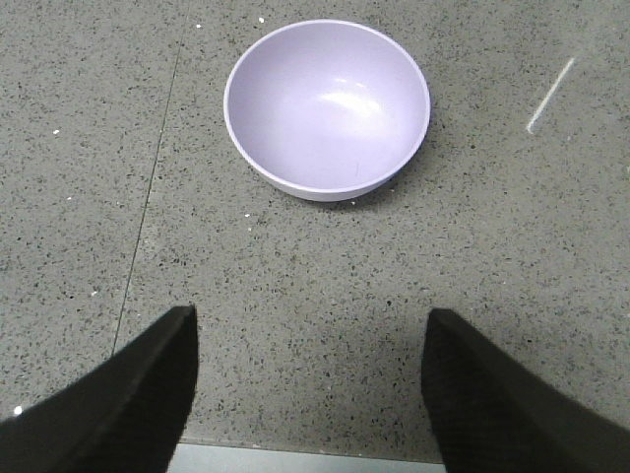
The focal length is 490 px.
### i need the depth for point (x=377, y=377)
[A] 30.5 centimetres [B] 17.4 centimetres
[A] 30.5 centimetres

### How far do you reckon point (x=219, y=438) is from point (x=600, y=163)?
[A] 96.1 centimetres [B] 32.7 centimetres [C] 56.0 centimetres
[B] 32.7 centimetres

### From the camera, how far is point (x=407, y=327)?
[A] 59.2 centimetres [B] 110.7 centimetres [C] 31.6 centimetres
[C] 31.6 centimetres

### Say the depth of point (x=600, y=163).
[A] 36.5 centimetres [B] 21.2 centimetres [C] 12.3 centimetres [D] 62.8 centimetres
[A] 36.5 centimetres

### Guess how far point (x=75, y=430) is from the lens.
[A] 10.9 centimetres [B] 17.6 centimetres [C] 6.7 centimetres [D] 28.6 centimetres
[C] 6.7 centimetres

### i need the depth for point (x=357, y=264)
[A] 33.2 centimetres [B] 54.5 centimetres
[A] 33.2 centimetres

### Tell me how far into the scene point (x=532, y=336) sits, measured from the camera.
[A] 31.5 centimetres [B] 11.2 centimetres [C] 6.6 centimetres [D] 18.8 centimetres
[A] 31.5 centimetres

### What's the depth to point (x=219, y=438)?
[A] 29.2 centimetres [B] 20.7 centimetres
[A] 29.2 centimetres

